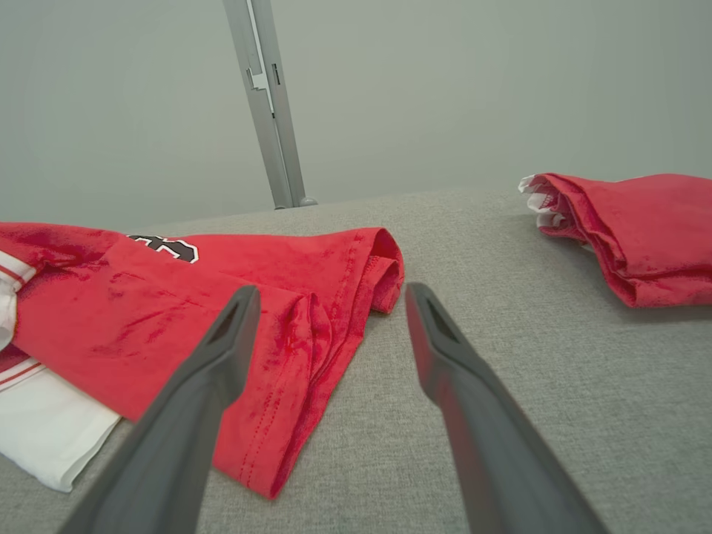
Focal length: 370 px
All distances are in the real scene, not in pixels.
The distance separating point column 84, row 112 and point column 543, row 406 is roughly 844mm.
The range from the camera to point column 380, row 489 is 170mm.
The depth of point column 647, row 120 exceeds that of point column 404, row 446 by 543mm.
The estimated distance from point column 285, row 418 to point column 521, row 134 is 732mm.
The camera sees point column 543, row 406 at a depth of 199mm.
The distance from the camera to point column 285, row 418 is 185mm.
